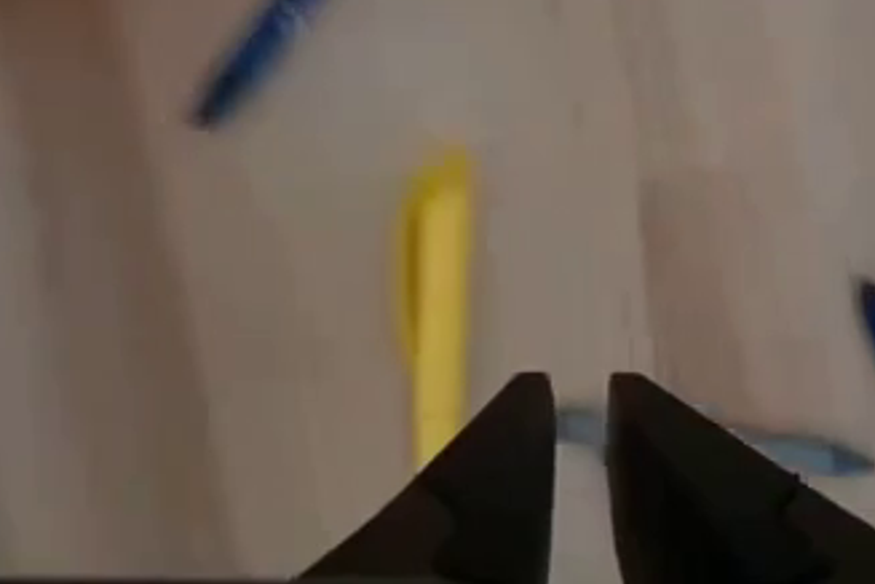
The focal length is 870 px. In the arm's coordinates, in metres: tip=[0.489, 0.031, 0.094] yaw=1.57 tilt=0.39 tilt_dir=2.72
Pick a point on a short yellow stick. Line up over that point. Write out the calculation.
Short yellow stick: at (434, 290)
Spot straight below the gripper: (489, 351)
Error right in the picture ≈ -0.013 m
Error up in the picture ≈ 0.015 m
Picture right, in the arm's axes = (cos(yaw), sin(yaw)) = (cos(1.57), sin(1.57)) = (0.001, 1.000)
Picture up, in the arm's axes = (-sin(yaw), cos(yaw)) = (-1.000, 0.001)
Move = error right · picture right + error up · picture up = -0.013 · (0.001, 1.000) + 0.015 · (-1.000, 0.001) = (-0.015, -0.013) m
New position = tip + move = (0.489, 0.031) + (-0.015, -0.013) = (0.474, 0.018) m
Length of the move = √((-0.015)² + (-0.013)²) = 0.01985 m
Lined up before the move (within 0.02 m)? 0.01985 < 0.02, so yes
